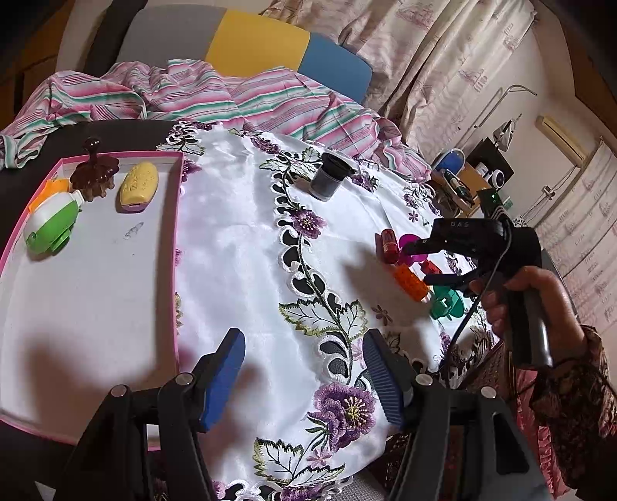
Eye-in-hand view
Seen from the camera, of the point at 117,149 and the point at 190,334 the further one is the point at 117,149.
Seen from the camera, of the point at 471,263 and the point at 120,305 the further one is the point at 471,263.
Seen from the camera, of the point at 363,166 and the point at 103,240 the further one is the point at 363,166.
